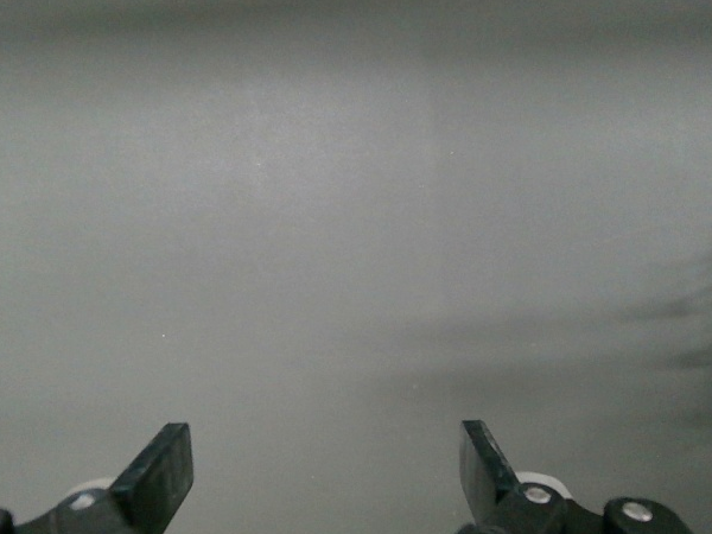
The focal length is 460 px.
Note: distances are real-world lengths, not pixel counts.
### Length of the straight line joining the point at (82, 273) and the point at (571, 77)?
approximately 64 cm

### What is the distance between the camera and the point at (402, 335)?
approximately 57 cm

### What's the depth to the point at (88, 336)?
approximately 59 cm

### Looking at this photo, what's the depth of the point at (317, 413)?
approximately 59 cm

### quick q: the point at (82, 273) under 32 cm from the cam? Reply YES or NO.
NO

